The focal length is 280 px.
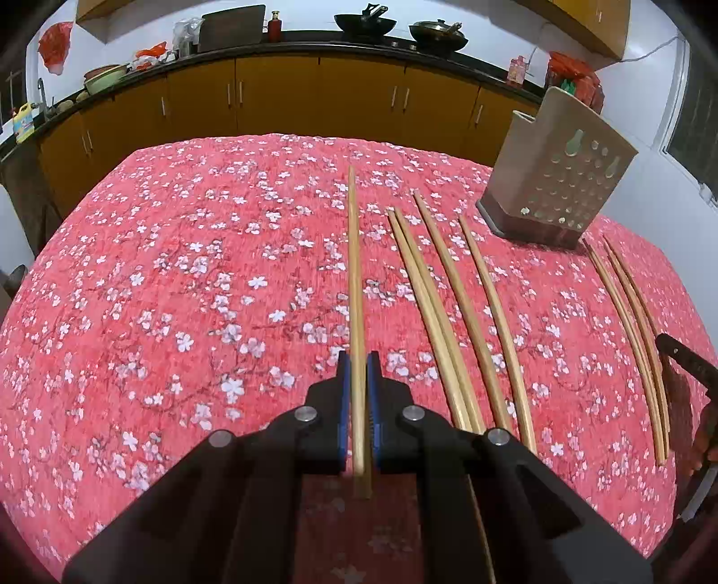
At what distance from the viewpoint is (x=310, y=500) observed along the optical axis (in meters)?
0.09

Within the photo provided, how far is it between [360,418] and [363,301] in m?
0.07

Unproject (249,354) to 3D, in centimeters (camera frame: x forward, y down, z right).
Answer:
(12.6, 3.0, -5.3)

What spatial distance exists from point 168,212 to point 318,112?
1.17 meters

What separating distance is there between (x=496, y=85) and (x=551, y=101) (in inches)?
51.86

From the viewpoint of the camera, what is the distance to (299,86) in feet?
3.13

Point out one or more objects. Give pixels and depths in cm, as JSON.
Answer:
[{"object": "red floral tablecloth", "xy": [180, 292], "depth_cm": 14.1}, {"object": "perforated beige utensil holder", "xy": [561, 180], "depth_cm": 17.0}]

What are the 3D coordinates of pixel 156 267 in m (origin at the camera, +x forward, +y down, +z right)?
(0.150, -0.018, -0.136)

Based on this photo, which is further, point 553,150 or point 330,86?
point 330,86

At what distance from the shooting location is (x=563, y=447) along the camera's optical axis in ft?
0.35

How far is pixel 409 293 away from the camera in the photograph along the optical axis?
164mm

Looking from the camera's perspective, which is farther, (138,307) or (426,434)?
(138,307)

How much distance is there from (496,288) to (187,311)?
0.659 ft

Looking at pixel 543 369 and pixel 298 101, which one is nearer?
pixel 543 369

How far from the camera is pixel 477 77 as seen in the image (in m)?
0.92

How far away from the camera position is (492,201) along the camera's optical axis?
224 mm

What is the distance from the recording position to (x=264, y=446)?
0.06m

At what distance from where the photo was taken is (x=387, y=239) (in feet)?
0.64
